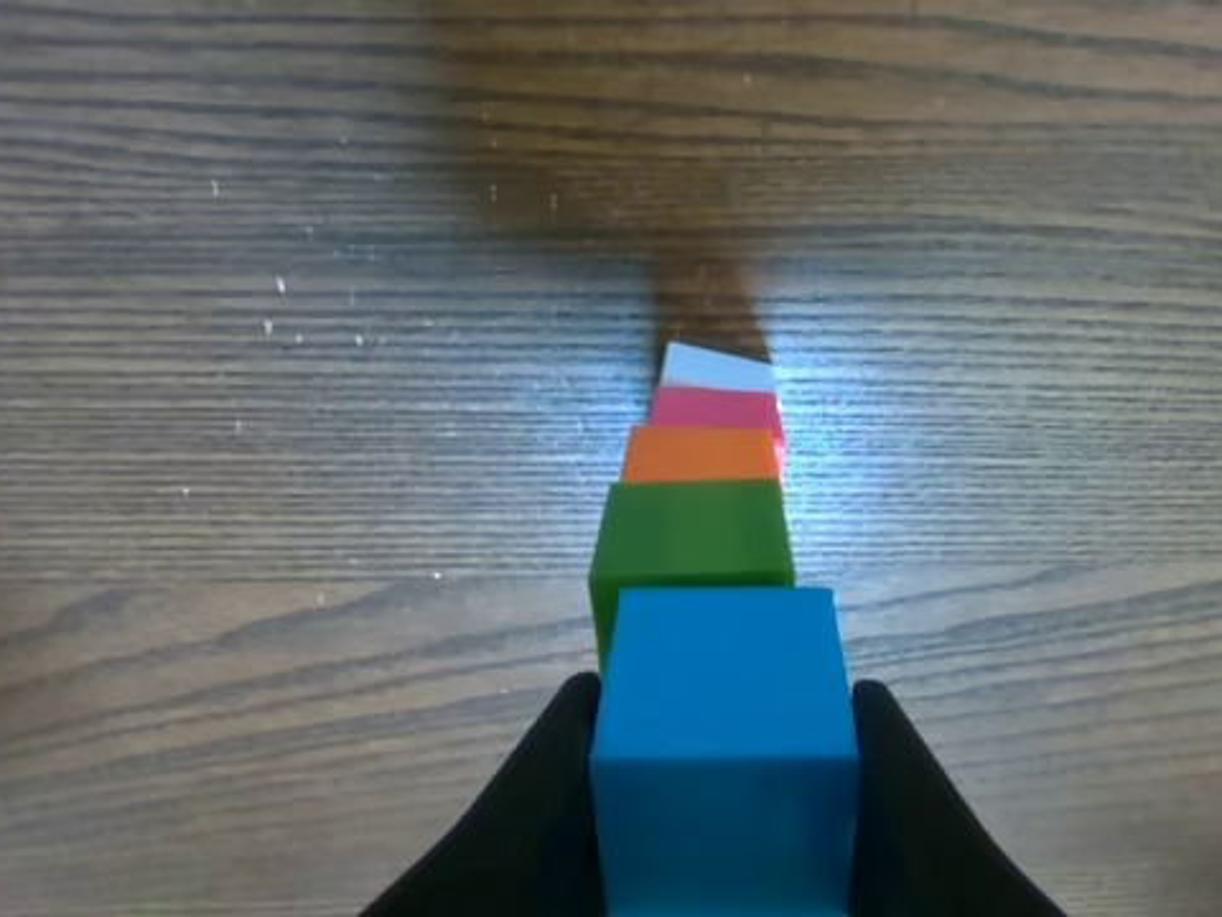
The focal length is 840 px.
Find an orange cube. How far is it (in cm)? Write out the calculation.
Location: (675, 454)
Edges: (627, 454), (775, 454)
Span in the image = 775 - 627 = 148 px
Physical span: about 2.3 cm
Distance = focal length * physical span / span in the image = 840 * 2.3 / 148 = 13.1 cm
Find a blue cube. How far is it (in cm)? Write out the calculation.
Location: (726, 752)
Edges: (591, 751), (856, 751)
Span in the image = 856 - 591 = 265 px
Physical span: about 2.5 cm
Distance = focal length * physical span / span in the image = 840 * 2.5 / 265 = 7.9 cm
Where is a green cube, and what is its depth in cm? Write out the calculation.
Location: (693, 533)
Edges: (593, 576), (787, 547)
Span in the image = sqrt((787 - 593)^2 + (576 - 547)^2) = 196 px
Physical span: about 2.5 cm
Distance = focal length * physical span / span in the image = 840 * 2.5 / 196 = 10.7 cm
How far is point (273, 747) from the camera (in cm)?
24.1
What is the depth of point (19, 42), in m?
0.166
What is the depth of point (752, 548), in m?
0.107
